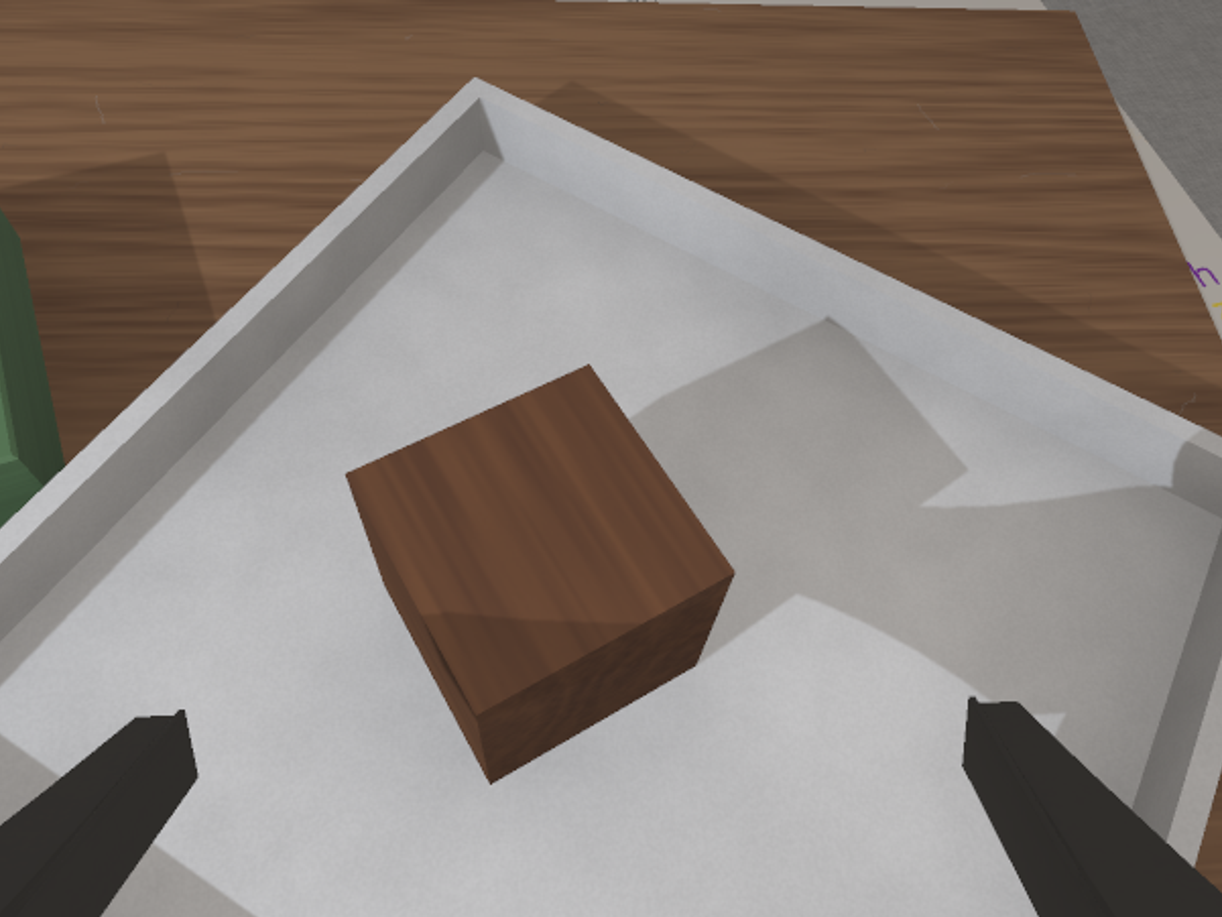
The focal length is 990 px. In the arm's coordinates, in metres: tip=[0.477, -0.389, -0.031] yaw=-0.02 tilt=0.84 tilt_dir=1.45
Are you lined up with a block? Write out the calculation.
Block: pixel (541, 566)
Spot straight below the gripper: (563, 836)
Offset right in the image ≈ -0.005 m
Offset up in the image ≈ 0.032 m
Image right, in the arm's axes = (cos(yaw), sin(yaw)) = (cos(-0.02), sin(-0.02)) = (1.000, -0.020)
Image up, in the arm's axes = (-sin(yaw), cos(yaw)) = (0.020, 1.000)
Move = offset right × image right + offset up × image up = -0.005 × (1.000, -0.020) + 0.032 × (0.020, 1.000) = (-0.004, 0.032) m
Target = tip + move = (0.477, -0.389) + (-0.004, 0.032) = (0.473, -0.357) m
Length of the move = √((-0.004)² + 0.032²) = 0.032 m
Lined up (within 0.02 m)? 0.032 ≥ 0.02, so no
